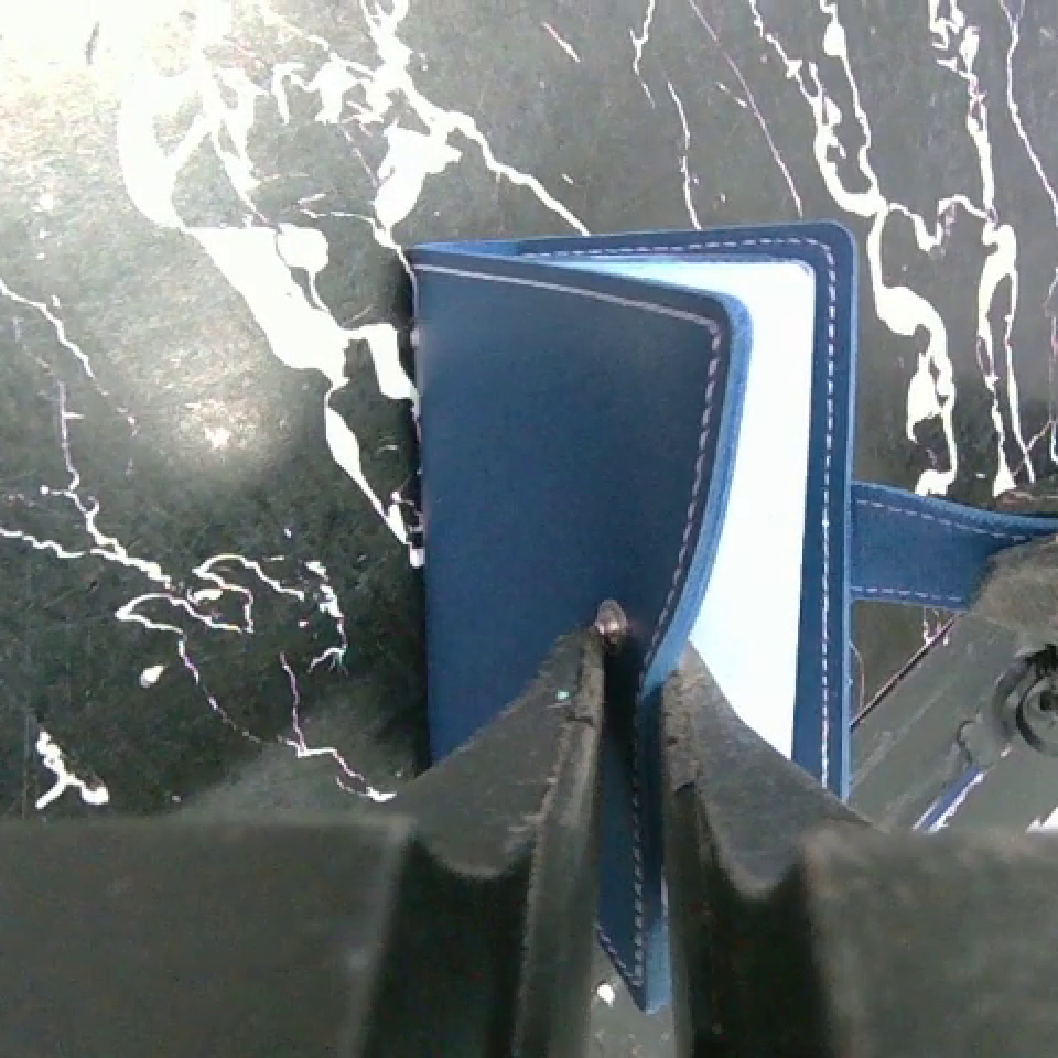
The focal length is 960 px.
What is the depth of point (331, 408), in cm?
16.4
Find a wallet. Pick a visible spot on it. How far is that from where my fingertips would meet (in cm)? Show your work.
Where the fingertips would meet: at (628, 651), depth ≈ 14.9 cm
Wallet: at (631, 358), depth ≈ 12.1 cm
Forward = object depth - fingertip depth = 12.1 - 14.9 = -2.8 cm
Right of the fingertips ≈ 0.1 cm
Down from the fingertips ≈ -4.0 cm
Distance = sqrt(forward^2 + right^2 + down^2) = sqrt((-2.8)^2 + 0.1^2 + (-4.0)^2) = 4.9 cm
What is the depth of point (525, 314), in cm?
13.8
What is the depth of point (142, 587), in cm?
15.1
